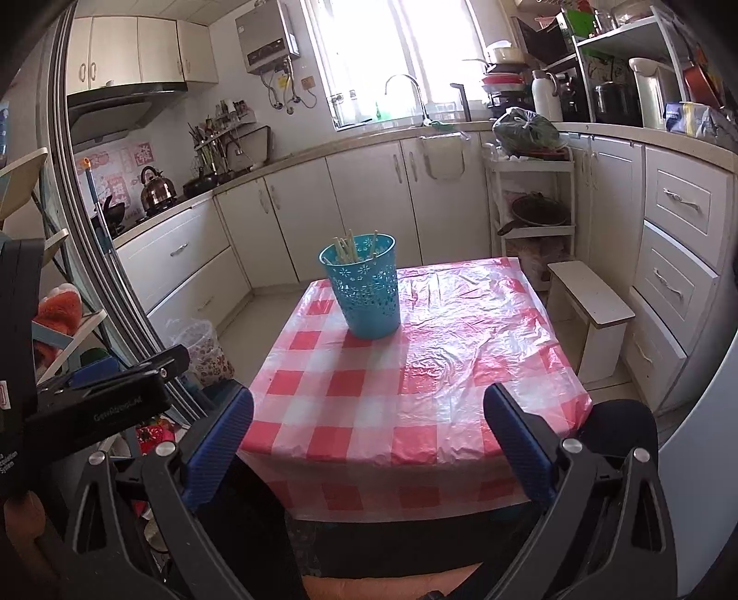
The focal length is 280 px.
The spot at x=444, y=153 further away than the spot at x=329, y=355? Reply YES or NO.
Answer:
YES
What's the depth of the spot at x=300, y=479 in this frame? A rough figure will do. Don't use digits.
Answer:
Thirty-five centimetres
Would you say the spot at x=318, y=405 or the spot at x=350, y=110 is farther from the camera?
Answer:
The spot at x=350, y=110
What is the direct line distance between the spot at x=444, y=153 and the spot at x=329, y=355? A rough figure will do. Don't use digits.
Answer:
Ninety-seven centimetres
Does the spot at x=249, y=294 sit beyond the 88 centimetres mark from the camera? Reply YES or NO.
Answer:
YES
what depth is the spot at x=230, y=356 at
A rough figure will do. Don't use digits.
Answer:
One hundred thirty-four centimetres
